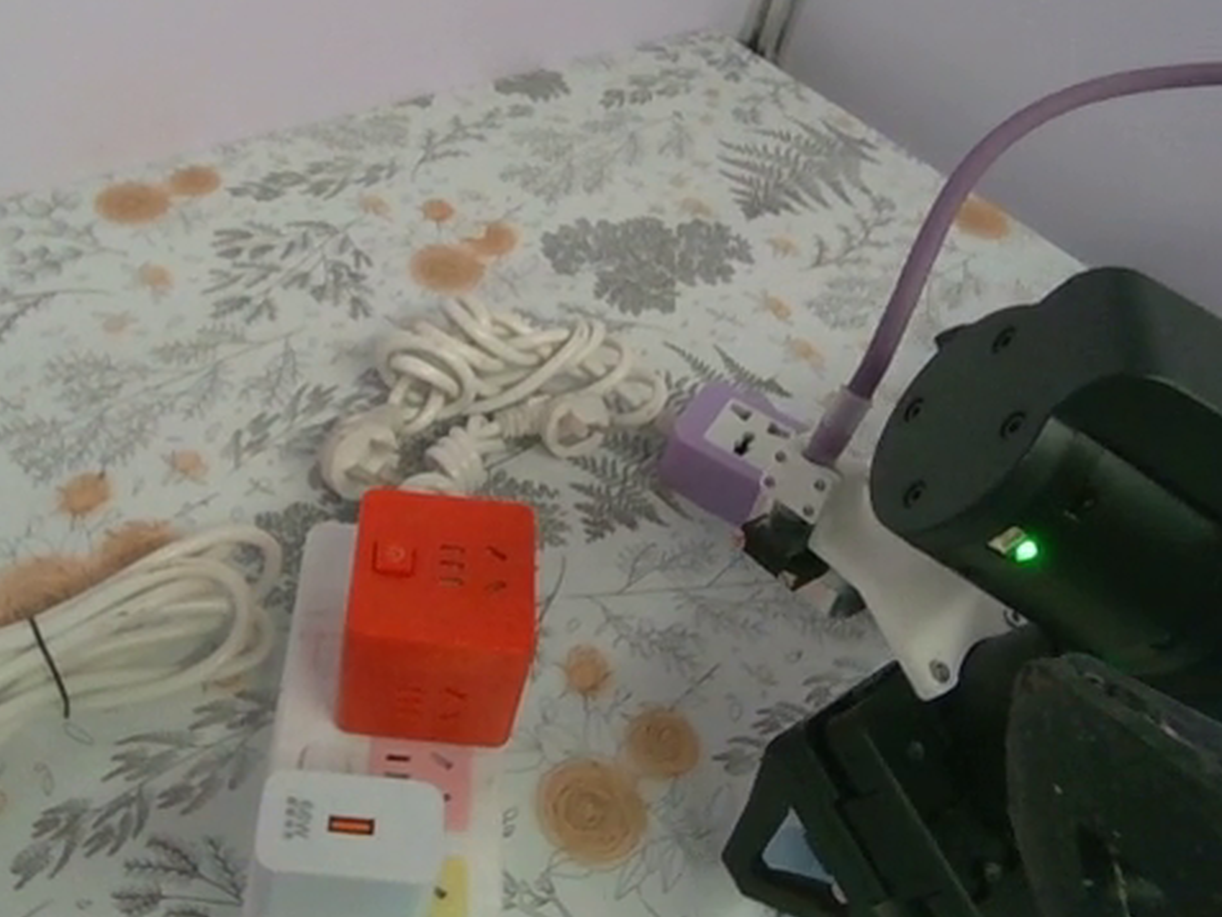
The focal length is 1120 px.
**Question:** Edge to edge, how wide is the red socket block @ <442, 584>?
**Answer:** Roughly 5.8cm

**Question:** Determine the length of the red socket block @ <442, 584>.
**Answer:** Roughly 8.1cm

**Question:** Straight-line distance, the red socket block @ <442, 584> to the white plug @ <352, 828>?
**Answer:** Roughly 7.8cm

